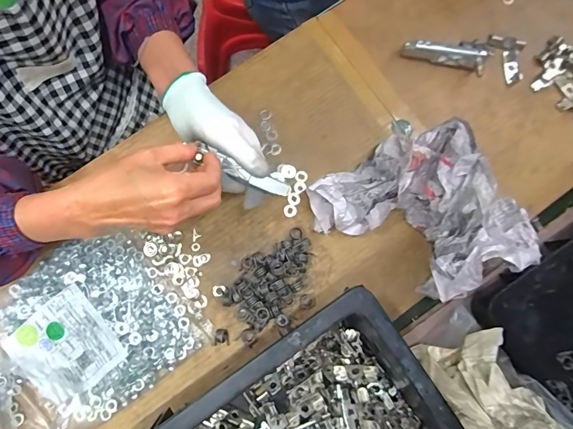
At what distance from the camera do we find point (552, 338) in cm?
45.8

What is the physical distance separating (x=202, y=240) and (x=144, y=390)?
176mm

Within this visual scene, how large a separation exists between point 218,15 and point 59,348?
26.80 inches

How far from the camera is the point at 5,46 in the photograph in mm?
320

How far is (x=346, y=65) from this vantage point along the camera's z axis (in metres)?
0.498

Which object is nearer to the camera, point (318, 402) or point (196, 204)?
point (196, 204)

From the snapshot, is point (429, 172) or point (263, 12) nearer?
point (429, 172)

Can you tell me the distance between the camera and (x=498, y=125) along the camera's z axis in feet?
1.703

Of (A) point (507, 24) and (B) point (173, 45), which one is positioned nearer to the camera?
(B) point (173, 45)

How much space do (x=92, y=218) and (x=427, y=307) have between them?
370mm

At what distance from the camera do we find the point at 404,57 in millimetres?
503

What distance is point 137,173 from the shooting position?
0.315m

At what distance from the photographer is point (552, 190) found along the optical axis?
0.503 metres

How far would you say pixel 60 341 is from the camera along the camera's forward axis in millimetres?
398

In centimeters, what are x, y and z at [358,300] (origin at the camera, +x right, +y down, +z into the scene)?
(6.3, 7.6, 35.4)

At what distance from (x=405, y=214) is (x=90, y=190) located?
342mm

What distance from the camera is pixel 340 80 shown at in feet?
1.624

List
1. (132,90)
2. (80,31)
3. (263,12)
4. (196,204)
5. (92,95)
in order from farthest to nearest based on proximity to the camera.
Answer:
(263,12) > (132,90) > (92,95) > (80,31) > (196,204)

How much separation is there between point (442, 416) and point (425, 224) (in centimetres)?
19.9

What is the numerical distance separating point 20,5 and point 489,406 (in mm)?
531

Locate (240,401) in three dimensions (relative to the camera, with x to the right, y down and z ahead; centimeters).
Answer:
(-5.0, 19.8, 41.5)

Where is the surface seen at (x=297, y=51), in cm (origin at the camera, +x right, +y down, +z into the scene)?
(1.2, -20.6, 49.1)

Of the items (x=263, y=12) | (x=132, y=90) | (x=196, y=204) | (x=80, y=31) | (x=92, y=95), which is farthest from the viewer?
(x=263, y=12)
